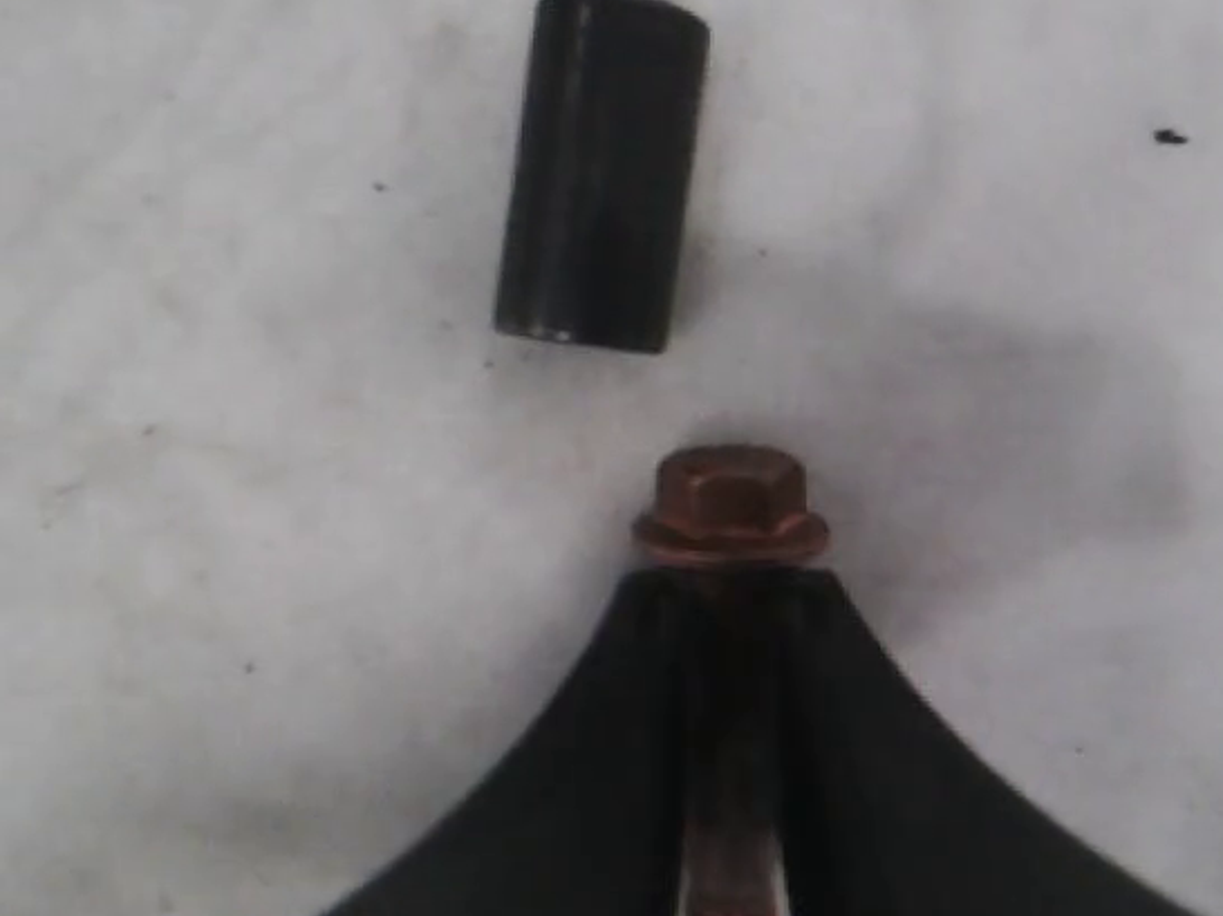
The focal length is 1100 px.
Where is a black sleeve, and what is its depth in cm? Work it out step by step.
Position in the image: (599, 164)
Edges: (515, 156), (688, 180)
Apparent span = √((688 − 515)² + (180 − 156)²) = 175 px
Real span ≈ 1.7 cm
Depth = focal length × real span / apparent span = 1100 × 1.7 / 175 = 10.7 cm
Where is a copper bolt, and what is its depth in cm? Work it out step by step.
Position in the image: (733, 505)
Edges: (652, 503), (807, 503)
Apparent span = 807 − 652 = 155 px
Real span ≈ 1.6 cm
Depth = focal length × real span / apparent span = 1100 × 1.6 / 155 = 11.4 cm
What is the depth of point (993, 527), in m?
0.13
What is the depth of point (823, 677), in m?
0.09
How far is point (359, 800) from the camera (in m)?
0.12
